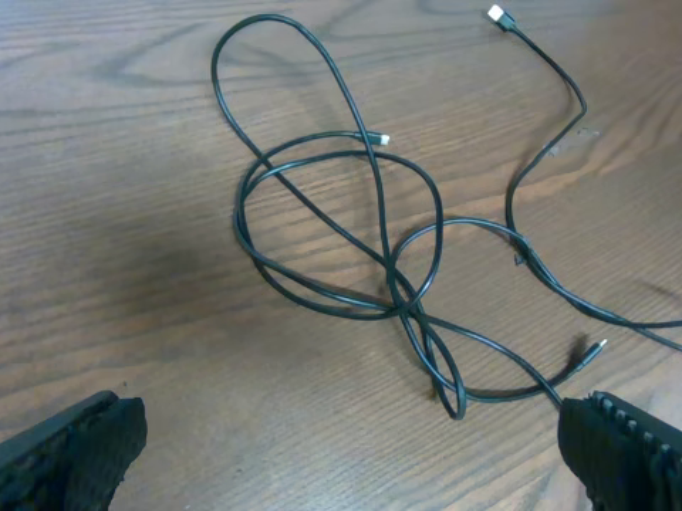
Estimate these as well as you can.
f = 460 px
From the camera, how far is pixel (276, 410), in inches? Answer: 11.6 in
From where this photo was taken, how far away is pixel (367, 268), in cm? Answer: 35.2 cm
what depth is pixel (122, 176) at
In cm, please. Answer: 34.5 cm
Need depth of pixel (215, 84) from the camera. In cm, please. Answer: 39.7 cm
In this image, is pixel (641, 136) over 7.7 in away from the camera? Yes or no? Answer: yes
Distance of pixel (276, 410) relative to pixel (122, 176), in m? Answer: 0.204 m
